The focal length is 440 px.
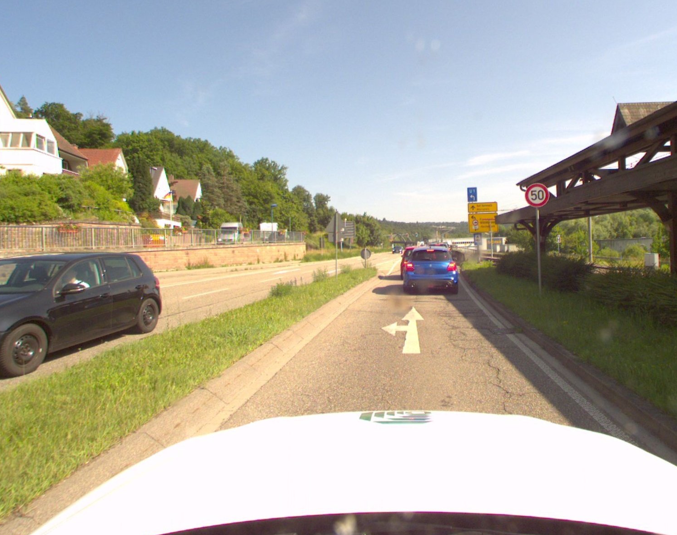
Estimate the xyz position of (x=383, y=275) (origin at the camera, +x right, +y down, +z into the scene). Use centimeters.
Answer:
(225, 37, 2088)

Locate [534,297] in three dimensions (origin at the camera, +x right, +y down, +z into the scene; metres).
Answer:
(4.73, 0.71, 10.11)

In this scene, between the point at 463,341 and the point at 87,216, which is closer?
the point at 463,341

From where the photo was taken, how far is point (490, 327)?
26.1ft

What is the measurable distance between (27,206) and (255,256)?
1385cm

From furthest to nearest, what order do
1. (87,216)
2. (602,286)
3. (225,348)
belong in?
(87,216) → (602,286) → (225,348)

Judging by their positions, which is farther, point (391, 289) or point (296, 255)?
point (296, 255)

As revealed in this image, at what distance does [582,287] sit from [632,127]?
15.7 ft

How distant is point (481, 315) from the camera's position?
9031mm

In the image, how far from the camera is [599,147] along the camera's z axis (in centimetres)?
1242

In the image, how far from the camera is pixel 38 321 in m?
6.01

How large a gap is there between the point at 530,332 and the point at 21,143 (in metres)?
42.2

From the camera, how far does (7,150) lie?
3416cm

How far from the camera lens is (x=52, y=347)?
247 inches

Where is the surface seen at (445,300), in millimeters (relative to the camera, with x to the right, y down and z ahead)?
(2916, 864, 11547)

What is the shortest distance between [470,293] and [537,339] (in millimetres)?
6558

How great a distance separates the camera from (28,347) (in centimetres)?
591

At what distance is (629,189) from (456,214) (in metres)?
16.9

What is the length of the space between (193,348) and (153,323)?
293 centimetres

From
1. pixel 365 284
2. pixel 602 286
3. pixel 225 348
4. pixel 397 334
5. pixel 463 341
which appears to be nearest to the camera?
pixel 225 348

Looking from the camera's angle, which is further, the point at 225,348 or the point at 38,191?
the point at 38,191

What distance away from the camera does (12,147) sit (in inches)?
1352

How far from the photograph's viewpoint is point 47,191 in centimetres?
2720
